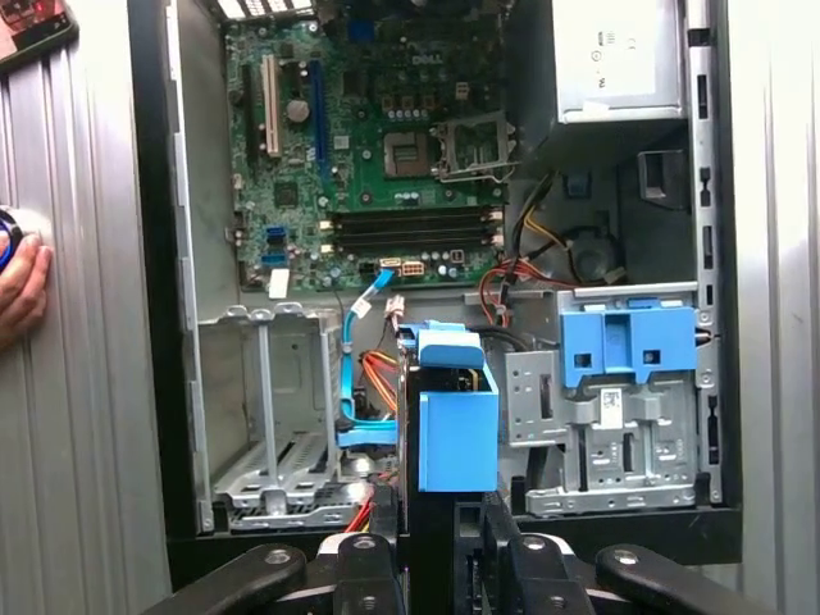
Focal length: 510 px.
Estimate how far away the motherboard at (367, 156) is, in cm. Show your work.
Physical size ≈ 24.6 cm
Edges: (232, 159), (510, 153)
Size in pixels = √((510 - 232)² + (159 - 153)²) = 278 px
Depth = focal length · physical size / size in pixels = 510 · 24.6 / 278 = 45.1 cm
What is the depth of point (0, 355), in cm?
47.8
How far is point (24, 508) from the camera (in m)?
0.48
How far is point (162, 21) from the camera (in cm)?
30.0
